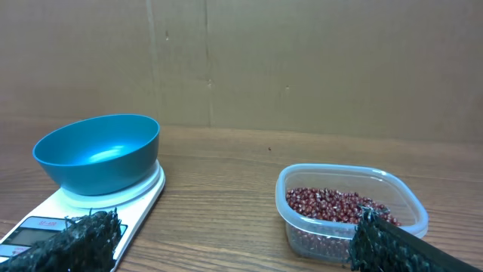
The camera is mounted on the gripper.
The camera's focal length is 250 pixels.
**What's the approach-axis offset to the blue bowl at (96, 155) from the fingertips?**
The forward offset of the blue bowl at (96, 155) from the gripper's fingertips along the gripper's axis is 290 millimetres.

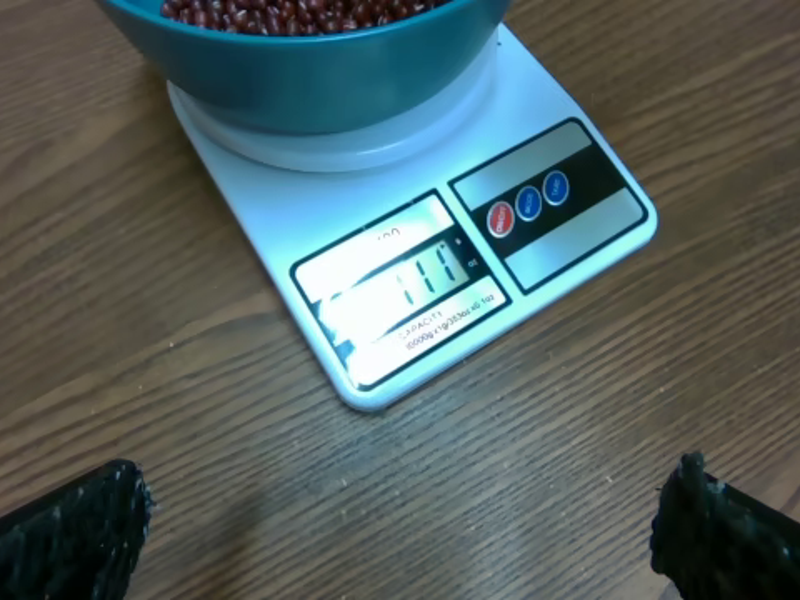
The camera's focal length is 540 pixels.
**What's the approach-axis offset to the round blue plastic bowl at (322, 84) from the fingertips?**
The forward offset of the round blue plastic bowl at (322, 84) from the gripper's fingertips along the gripper's axis is 100 millimetres.

